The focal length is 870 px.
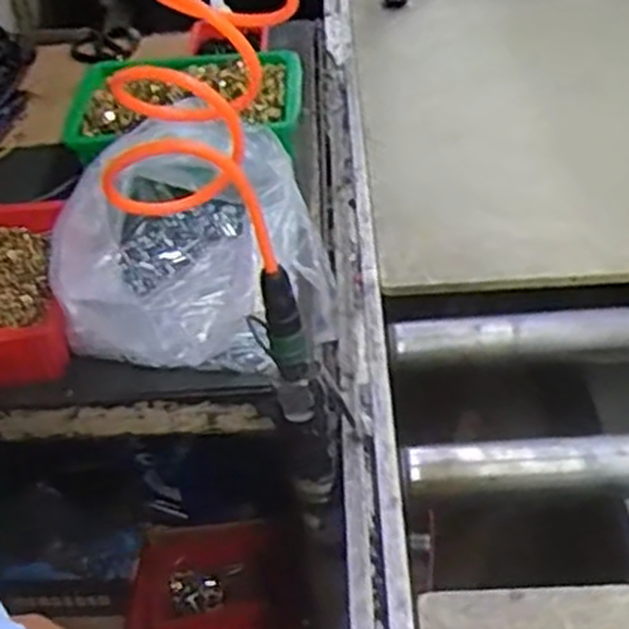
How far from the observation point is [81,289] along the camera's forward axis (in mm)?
670

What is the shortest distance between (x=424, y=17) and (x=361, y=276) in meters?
0.616

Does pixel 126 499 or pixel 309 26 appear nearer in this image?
pixel 126 499

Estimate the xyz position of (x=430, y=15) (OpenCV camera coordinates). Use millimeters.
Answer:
(171, -441, 1296)

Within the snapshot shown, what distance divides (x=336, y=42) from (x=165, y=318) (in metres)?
0.656

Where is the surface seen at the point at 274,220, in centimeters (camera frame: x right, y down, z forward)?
(-3.4, -7.9, 73.9)

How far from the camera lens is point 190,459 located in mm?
1027

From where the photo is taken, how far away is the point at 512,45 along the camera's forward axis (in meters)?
1.165

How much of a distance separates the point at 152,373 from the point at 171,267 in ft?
0.370

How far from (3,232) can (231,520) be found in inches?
16.28

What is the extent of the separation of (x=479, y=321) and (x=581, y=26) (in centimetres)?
62.3

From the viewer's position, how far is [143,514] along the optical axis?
1016 millimetres

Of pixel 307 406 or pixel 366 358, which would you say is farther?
pixel 366 358

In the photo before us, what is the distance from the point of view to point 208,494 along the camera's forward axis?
1.023m

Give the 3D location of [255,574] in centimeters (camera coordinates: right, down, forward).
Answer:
(-6.7, 29.4, 97.5)

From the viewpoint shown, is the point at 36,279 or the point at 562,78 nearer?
the point at 36,279

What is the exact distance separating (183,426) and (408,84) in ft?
1.994

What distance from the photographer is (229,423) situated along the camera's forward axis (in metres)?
0.699

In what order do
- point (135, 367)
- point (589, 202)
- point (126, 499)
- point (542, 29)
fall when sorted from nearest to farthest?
point (135, 367) < point (589, 202) < point (126, 499) < point (542, 29)

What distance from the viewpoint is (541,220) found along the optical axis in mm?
854

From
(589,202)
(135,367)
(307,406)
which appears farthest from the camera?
(589,202)

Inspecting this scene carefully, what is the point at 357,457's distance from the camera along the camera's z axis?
65.9 centimetres

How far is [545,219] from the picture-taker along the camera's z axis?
855mm
